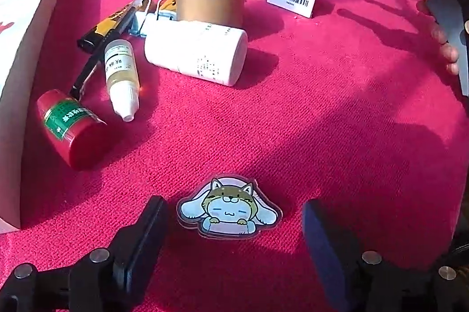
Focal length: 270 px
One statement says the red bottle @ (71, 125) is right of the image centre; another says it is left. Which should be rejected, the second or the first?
The first.

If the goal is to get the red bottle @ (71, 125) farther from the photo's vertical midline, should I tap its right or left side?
Right.

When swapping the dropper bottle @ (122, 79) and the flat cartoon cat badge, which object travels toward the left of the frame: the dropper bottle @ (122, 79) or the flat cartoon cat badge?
The flat cartoon cat badge.

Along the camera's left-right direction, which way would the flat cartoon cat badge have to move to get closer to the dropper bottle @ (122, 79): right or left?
Left.

